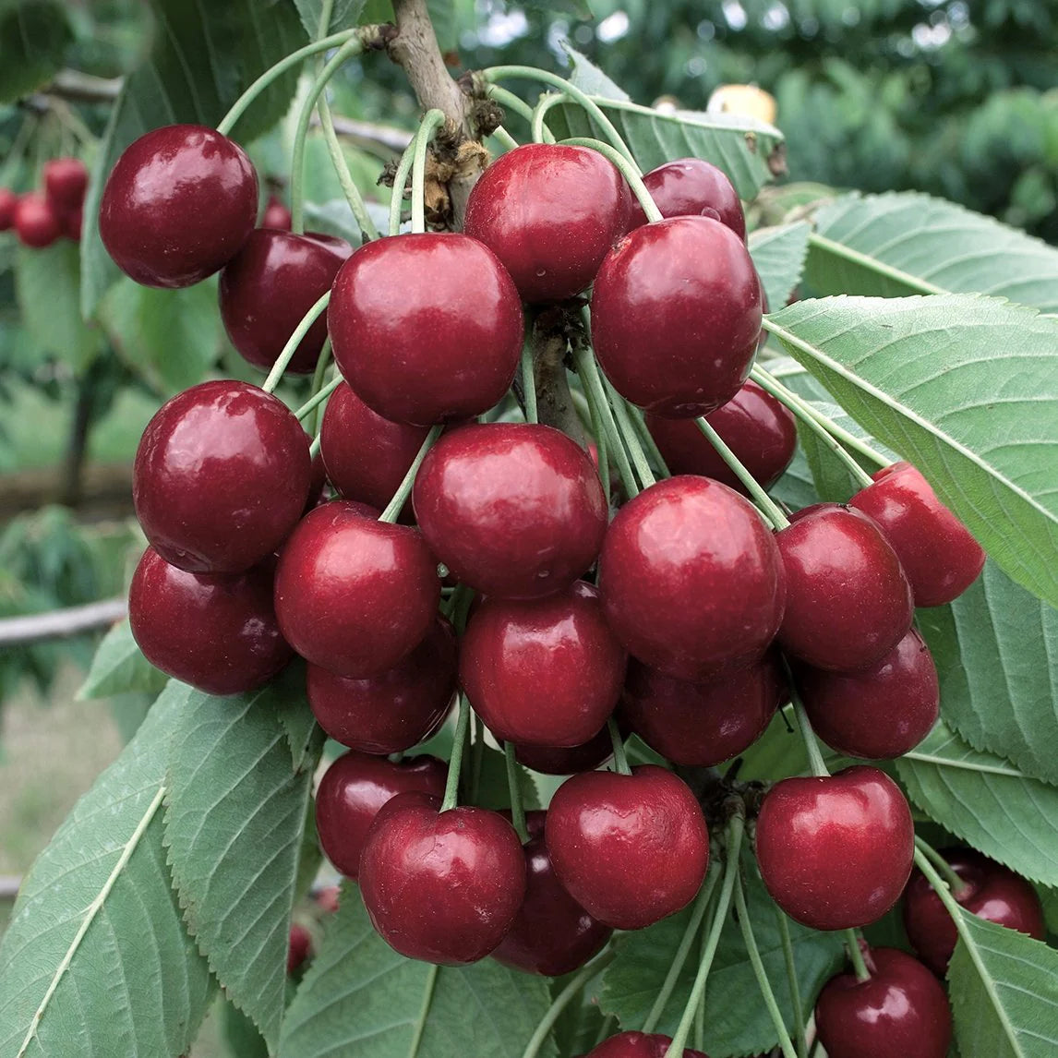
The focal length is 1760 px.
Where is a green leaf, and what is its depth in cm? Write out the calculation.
Pixel: (238, 842)
Edges: (225, 700), (273, 1045)
Size in the image = sqrt((273 - 225)^2 + (1045 - 700)^2) = 348 px
Actual size: about 5.6 cm
Depth = focal length * actual size / size in the image = 1760 * 5.6 / 348 = 28.3 cm
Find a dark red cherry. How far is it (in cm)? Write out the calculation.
Pixel: (692, 579)
Edges: (660, 482), (719, 669)
Size in the image = sqrt((719 - 660)^2 + (669 - 482)^2) = 196 px
Actual size: about 2.6 cm
Depth = focal length * actual size / size in the image = 1760 * 2.6 / 196 = 23.3 cm
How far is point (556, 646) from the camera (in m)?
0.24
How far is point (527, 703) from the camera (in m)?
0.24
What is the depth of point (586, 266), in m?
0.25
